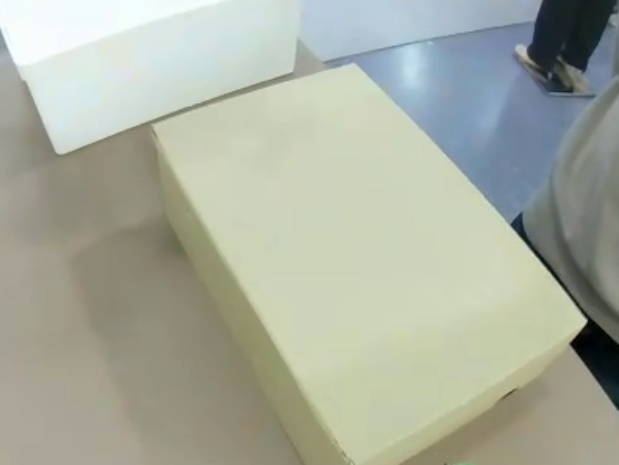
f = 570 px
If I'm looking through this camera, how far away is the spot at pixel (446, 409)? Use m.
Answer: 0.345 meters, roughly.
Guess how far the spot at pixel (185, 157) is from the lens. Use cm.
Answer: That's 46.4 centimeters.
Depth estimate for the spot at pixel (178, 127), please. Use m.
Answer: About 0.484 meters.
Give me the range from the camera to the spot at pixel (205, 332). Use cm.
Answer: Maybe 49.9 centimeters.
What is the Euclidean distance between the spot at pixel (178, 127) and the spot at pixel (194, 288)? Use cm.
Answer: My estimate is 15.1 centimeters.
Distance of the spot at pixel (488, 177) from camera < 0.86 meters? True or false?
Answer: False.
